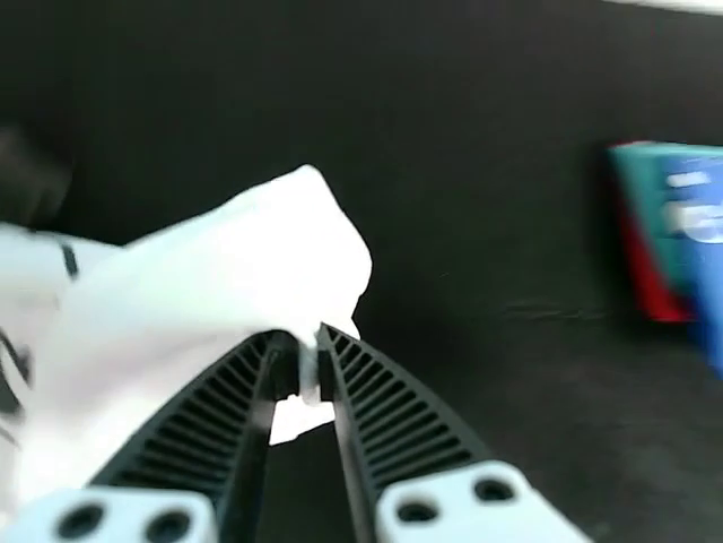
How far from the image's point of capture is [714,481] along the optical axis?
0.279 meters

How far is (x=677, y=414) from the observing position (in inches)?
11.57

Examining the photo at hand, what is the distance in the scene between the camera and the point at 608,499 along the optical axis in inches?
11.20

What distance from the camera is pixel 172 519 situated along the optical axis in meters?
0.069

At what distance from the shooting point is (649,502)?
0.281m

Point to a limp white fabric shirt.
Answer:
(215,295)

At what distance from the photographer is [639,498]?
0.282 m

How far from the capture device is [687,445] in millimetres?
287
